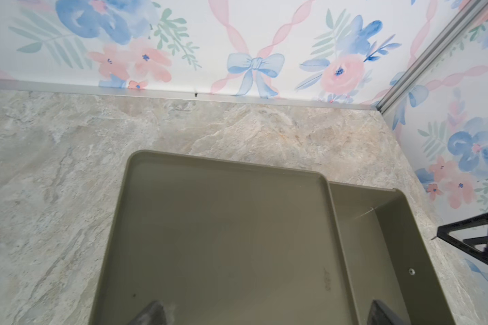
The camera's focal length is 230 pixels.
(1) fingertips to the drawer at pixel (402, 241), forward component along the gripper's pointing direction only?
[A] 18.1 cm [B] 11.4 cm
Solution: A
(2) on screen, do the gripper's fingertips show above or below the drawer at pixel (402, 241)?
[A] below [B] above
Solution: A
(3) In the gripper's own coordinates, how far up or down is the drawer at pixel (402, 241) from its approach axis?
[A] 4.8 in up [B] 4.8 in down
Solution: B
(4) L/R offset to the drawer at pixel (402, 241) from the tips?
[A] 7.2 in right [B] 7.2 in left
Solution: A
